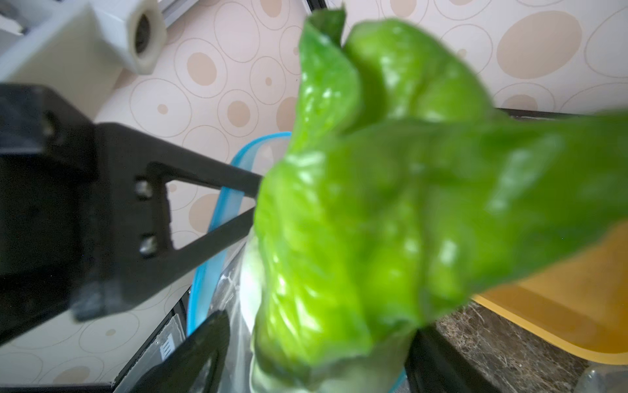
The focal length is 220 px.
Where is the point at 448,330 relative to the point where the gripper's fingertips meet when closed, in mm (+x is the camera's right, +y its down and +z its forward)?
(190, 126, 212)

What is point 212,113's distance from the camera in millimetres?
503

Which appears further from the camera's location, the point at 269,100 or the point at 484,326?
the point at 269,100

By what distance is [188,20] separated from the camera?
42.3 centimetres

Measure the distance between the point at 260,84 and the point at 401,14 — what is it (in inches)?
13.65

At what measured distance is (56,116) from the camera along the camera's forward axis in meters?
0.063

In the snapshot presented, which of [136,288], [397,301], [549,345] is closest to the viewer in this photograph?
[397,301]

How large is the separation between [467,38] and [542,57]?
0.404ft

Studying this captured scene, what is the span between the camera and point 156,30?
4.60 inches

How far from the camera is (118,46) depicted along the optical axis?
0.331ft

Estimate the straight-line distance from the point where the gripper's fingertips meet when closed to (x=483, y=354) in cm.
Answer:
31.8

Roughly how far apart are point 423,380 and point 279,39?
2.116 ft

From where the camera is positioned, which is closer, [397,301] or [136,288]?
[397,301]

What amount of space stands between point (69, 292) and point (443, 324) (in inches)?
15.23

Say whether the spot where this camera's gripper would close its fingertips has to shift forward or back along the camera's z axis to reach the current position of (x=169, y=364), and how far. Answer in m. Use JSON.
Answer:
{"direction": "back", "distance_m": 0.031}

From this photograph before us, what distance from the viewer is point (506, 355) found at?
270mm

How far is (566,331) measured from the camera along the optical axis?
0.836ft

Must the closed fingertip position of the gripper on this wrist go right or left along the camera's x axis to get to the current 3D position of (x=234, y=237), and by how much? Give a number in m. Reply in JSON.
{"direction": "left", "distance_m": 0.039}

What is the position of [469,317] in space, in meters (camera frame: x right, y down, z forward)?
(0.218, 0.159, 0.305)

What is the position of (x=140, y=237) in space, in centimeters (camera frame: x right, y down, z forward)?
(-6.6, 1.5, 8.4)

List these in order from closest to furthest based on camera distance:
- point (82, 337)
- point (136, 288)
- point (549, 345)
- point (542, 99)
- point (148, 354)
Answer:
point (136, 288), point (549, 345), point (542, 99), point (82, 337), point (148, 354)

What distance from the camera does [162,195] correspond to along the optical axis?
9.6 centimetres

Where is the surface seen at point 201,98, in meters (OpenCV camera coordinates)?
(-0.244, -0.196, 0.479)

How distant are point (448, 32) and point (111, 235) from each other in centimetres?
59.1

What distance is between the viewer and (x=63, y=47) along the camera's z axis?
85 mm

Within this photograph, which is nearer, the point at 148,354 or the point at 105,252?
the point at 105,252
